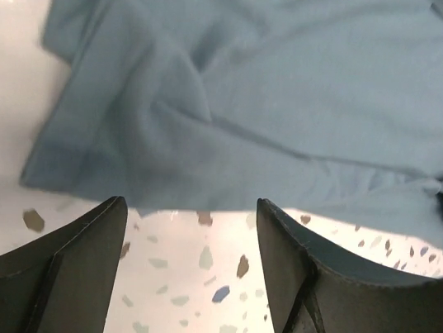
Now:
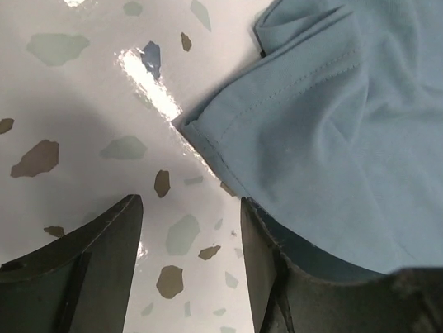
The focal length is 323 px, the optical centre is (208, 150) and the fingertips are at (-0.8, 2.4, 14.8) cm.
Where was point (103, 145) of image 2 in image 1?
out of view
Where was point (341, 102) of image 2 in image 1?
[162, 82]
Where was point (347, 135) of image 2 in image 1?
[191, 107]
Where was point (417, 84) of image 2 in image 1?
[268, 7]
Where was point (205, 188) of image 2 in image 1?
[77, 206]
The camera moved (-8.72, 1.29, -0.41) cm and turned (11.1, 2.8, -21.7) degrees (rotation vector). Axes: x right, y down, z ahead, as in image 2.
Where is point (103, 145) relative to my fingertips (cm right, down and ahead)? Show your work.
Same point in image 1: out of view, so can't triangulate
Depth by eye ≈ 13.9 cm
Right of the camera = (x − centre x) × depth ÷ focal length = (103 − 208) × 13.9 ÷ 323 = -4.5 cm
Down from the camera = (y − centre y) × depth ÷ focal length = (145 − 150) × 13.9 ÷ 323 = -0.2 cm
Offset = (right, down, depth) − fingertips = (-4.5, -0.2, 13.9) − (-0.8, 2.4, 14.8) = (-3.7, -2.6, -0.9) cm
If I closed now, would that point be between the fingertips? no
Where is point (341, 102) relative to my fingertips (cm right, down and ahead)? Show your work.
Same point in image 1: (162, 82)
Lens distortion: small
With the camera's turn undone = (162, 82) rotated by (-11.1, -2.8, 21.7) degrees = (164, 129)
Parallax in x = 164 − 341 = -177 px
Pixels from centre = 164 − 208 = -44 px
Depth = (focal length × move right − pixels from centre × move ahead) ÷ parallax = (323 × (-8.72) − (-44) × (-0.41)) ÷ (-177) = (-2816.56 − 18.04) ÷ (-177) = -2834.6 ÷ (-177) = 16.0 cm
Right of the camera = (x − centre x) × depth ÷ focal length = (341 − 208) × 16.0 ÷ 323 = 6.6 cm
Down from the camera = (y − centre y) × depth ÷ focal length = (102 − 150) × 16.0 ÷ 323 = -2.4 cm
Offset = (right, down, depth) − fingertips = (6.6, -2.4, 16.0) − (-0.8, 2.4, 14.8) = (7.4, -4.8, 1.2) cm
If I closed now, would that point be between the fingertips? no
